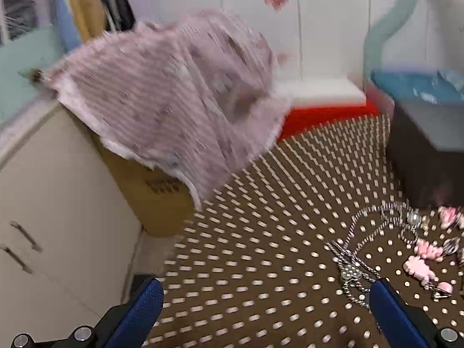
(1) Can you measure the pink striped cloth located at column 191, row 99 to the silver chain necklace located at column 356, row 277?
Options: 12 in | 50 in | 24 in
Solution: 24 in
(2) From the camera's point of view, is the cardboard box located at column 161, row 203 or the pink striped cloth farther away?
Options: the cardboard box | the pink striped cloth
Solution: the cardboard box
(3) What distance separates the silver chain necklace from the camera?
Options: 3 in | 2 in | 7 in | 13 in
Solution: 7 in
